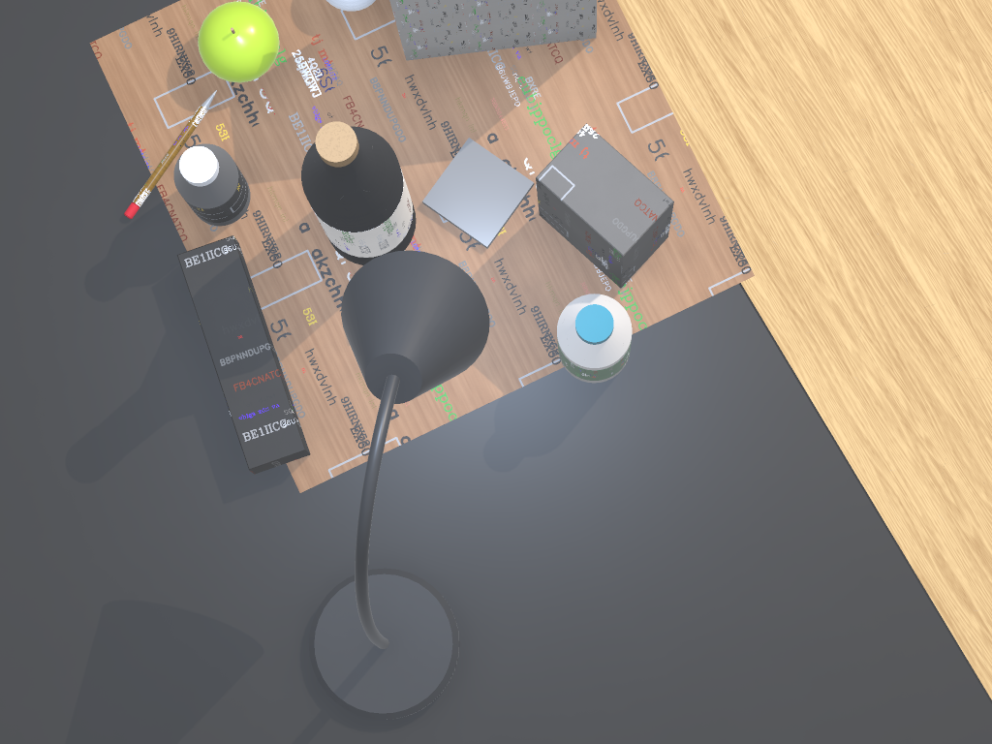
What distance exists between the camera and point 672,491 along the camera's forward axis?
2127 mm

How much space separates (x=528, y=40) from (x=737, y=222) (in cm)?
81.2

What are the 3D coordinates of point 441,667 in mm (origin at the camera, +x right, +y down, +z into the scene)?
(-44, 240, 2096)

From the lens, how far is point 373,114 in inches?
85.72

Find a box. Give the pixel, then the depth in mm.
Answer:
(604, 205), 2005 mm

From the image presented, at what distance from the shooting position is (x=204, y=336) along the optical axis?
6.957 feet

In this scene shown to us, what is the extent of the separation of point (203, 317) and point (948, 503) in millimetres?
1075

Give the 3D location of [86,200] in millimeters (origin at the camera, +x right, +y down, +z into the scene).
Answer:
(-344, -145, 2177)

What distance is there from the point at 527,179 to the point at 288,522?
347mm

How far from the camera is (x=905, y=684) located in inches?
82.66

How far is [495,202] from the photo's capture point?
2155 millimetres

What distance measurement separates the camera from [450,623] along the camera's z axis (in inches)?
82.76

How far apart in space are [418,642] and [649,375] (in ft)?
0.955

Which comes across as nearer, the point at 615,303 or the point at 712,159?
the point at 615,303

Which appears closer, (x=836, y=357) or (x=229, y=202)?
(x=229, y=202)

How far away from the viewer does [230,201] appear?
82.72 inches

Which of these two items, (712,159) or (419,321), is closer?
(419,321)

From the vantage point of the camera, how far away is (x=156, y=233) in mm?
2171
